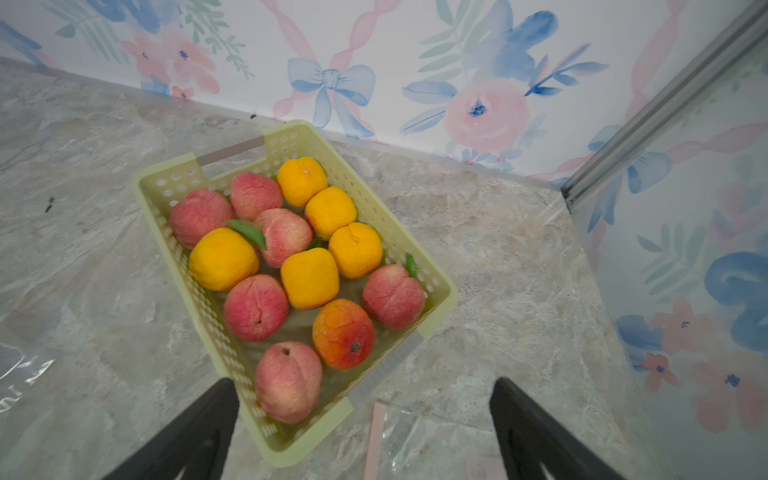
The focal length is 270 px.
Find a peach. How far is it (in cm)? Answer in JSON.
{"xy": [288, 387], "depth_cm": 23.1}
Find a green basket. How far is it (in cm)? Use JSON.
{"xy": [165, 183], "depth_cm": 29.5}
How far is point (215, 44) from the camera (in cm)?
41.9
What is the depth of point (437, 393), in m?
0.311
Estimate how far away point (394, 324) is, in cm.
30.1
